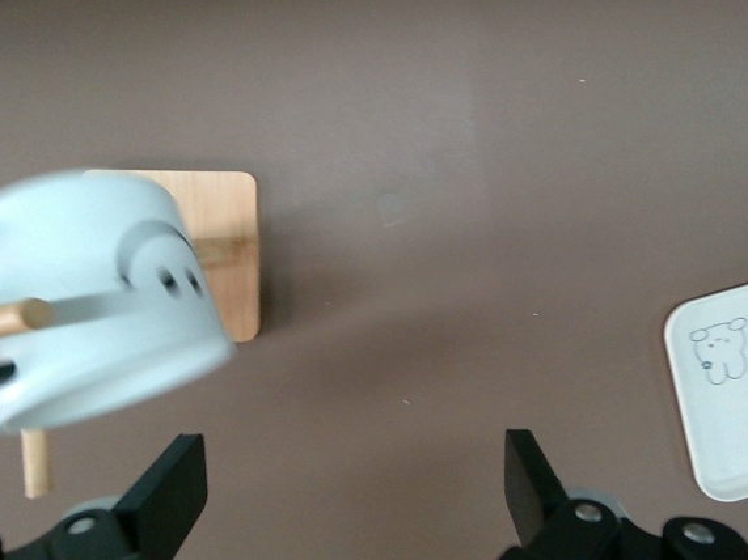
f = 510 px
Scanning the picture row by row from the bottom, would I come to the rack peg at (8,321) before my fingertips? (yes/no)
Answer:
no
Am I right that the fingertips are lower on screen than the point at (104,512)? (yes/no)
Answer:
no
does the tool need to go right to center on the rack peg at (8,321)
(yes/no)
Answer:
no
